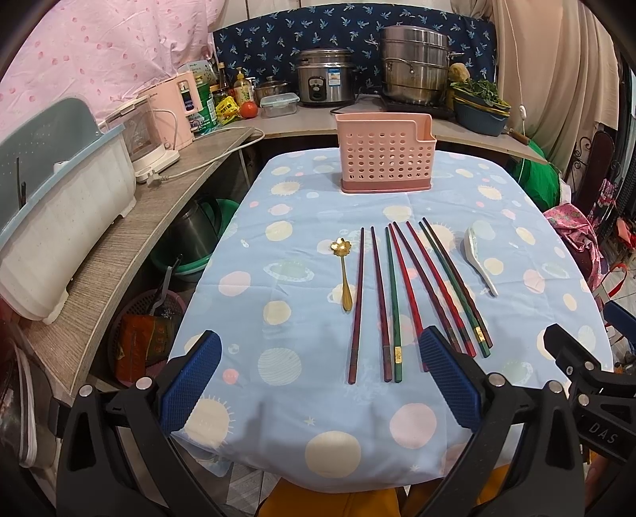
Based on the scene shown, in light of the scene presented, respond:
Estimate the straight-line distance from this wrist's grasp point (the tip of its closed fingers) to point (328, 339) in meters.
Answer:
0.14

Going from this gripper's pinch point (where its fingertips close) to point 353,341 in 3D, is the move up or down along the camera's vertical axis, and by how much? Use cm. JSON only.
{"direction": "down", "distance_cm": 5.7}

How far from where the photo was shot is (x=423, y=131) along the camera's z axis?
0.41 metres

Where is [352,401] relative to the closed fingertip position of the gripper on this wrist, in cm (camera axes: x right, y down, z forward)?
(3.3, 10.7, 8.0)

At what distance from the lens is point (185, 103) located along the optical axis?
588 millimetres

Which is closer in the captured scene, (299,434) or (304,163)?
(299,434)

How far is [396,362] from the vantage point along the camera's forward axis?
0.761ft

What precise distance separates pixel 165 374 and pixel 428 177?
50.1 centimetres

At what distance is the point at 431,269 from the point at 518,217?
0.894 feet

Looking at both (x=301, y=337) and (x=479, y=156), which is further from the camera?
(x=479, y=156)

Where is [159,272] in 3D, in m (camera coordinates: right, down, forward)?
(-0.468, 0.042, 0.610)

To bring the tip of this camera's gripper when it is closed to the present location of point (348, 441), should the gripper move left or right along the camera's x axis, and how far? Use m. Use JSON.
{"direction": "right", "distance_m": 0.028}

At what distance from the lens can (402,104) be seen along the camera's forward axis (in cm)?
73.5

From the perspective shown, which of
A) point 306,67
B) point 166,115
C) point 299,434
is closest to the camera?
point 299,434

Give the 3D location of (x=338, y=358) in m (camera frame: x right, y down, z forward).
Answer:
(0.021, 0.108, 0.246)

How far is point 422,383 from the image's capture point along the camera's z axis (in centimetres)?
21.3

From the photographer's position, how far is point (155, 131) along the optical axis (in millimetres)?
531

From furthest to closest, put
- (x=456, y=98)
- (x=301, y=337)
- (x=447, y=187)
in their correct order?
(x=456, y=98)
(x=447, y=187)
(x=301, y=337)

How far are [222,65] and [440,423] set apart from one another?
54.21 inches

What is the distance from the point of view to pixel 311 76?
0.76 metres

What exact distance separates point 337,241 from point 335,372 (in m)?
0.20

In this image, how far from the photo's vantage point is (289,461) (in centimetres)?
17.0

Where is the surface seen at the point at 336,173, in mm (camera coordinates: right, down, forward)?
(40, -191, 527)

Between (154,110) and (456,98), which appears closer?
(154,110)

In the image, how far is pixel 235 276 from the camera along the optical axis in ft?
1.11

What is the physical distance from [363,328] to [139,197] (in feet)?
1.75

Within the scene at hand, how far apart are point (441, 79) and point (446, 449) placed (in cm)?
103.7
